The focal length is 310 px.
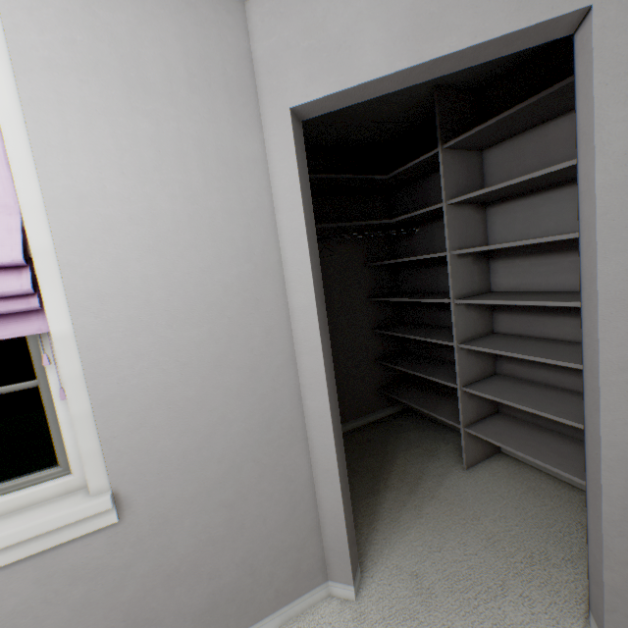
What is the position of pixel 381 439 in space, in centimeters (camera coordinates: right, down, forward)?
(58, 109, 272)

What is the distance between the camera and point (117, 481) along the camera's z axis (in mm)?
1072

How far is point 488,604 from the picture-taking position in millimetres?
1340

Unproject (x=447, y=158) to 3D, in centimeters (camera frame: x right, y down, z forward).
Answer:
(83, -97, 196)

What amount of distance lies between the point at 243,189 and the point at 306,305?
0.50 m

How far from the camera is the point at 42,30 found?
36.4 inches

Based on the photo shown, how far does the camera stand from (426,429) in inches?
110

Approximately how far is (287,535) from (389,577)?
59cm

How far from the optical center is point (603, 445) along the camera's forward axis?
3.31ft

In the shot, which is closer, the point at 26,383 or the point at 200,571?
the point at 26,383

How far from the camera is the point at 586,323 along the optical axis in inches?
40.6

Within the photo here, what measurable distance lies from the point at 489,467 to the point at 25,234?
2.76 meters

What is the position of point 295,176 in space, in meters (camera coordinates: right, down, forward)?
(-0.07, -0.53, 1.20)

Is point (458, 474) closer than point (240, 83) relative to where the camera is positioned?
No

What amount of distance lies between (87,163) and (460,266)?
6.53 ft

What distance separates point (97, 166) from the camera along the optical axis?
1.00 meters

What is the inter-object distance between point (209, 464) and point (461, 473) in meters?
1.79

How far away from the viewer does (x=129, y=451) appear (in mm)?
1082

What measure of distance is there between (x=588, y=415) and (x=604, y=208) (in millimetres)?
681

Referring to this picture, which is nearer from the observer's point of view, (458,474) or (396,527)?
(396,527)

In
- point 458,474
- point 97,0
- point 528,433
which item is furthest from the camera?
point 458,474

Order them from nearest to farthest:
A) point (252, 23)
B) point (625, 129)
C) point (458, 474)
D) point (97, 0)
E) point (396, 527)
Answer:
point (625, 129)
point (97, 0)
point (252, 23)
point (396, 527)
point (458, 474)

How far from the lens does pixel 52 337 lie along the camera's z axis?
97cm
